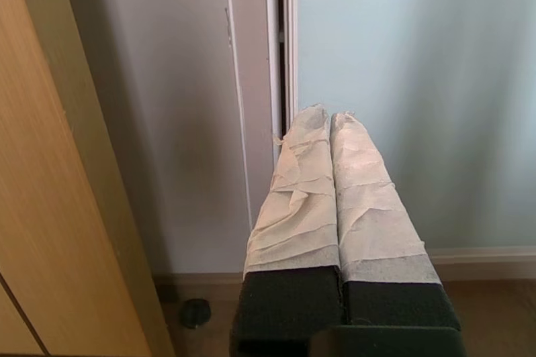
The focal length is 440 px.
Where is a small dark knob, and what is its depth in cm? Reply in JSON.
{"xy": [194, 313], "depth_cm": 85.0}
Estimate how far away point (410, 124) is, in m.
0.707
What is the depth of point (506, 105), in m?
0.691
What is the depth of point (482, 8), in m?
0.602
